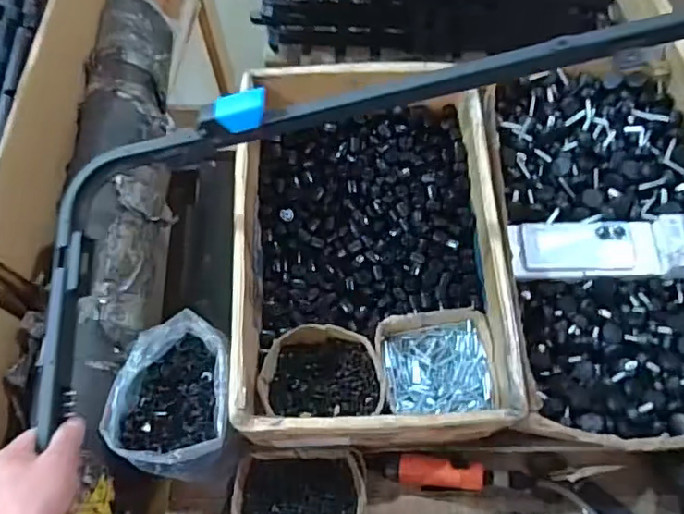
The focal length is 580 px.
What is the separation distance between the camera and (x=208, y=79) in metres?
1.422

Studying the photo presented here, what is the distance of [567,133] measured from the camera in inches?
36.95

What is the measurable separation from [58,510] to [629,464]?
76.5cm

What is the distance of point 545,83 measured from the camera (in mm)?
960

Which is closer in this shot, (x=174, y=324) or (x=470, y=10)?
(x=174, y=324)

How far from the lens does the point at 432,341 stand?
840mm

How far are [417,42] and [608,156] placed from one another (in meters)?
1.002

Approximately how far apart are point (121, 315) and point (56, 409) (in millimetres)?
159

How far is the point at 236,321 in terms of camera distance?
0.714 meters

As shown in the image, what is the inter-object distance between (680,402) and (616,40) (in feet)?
1.592

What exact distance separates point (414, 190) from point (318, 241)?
17.0cm

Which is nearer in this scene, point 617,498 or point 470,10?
point 617,498

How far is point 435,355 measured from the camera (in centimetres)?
82.8

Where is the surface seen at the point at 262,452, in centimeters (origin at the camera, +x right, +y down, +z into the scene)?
(-11.0, 27.2, 80.2)

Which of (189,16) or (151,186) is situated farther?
(189,16)

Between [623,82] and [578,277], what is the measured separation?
355 mm

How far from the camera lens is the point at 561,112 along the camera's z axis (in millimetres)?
941

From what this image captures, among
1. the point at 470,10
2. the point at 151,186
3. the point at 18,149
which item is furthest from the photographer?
the point at 470,10

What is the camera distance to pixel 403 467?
81.3 centimetres

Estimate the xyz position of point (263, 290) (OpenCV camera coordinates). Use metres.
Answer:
(-0.120, 0.052, 0.885)

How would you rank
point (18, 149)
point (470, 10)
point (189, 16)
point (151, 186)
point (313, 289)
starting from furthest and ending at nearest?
point (470, 10)
point (189, 16)
point (313, 289)
point (151, 186)
point (18, 149)

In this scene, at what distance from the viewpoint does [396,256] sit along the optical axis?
885 millimetres

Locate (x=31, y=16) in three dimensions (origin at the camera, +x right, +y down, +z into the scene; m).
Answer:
(-0.439, -0.341, 0.817)
